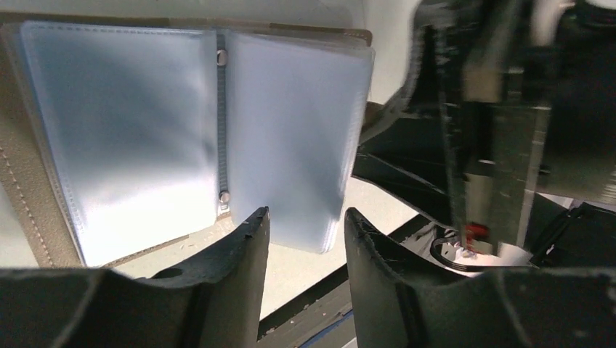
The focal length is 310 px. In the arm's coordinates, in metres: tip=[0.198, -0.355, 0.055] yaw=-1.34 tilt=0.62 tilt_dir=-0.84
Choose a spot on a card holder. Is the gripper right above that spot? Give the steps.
Card holder: at (193, 119)
Where the gripper would land: (303, 210)
Gap right in the image ≈ -0.035 m
Gap up in the image ≈ 0.043 m
Image right, in the arm's axes = (cos(yaw), sin(yaw)) = (cos(-1.34), sin(-1.34)) = (0.229, -0.973)
Image up, in the arm's axes = (-sin(yaw), cos(yaw)) = (0.973, 0.229)
Move = gap right * image right + gap up * image up = -0.035 * (0.229, -0.973) + 0.043 * (0.973, 0.229) = (0.034, 0.044) m
Target = tip + move = (0.198, -0.355) + (0.034, 0.044) = (0.232, -0.311) m
Length of the move = sqrt(0.034^2 + 0.044^2) = 0.056 m
Lined up (within 0.02 m)? 0.056 >= 0.02, so no
